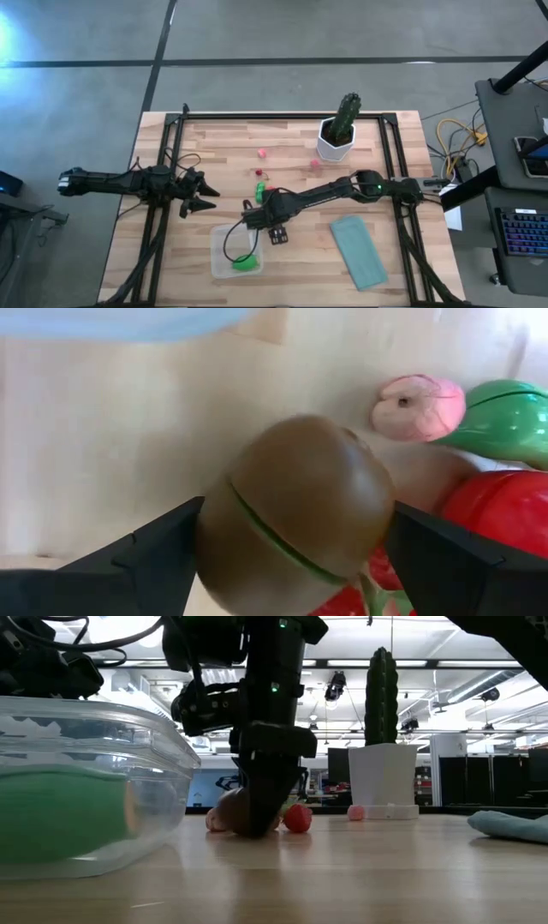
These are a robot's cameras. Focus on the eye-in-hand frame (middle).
For the TCP to aim directly at the brown round at (256, 470), the required in-plane correction is 16 mm left and 26 mm up.
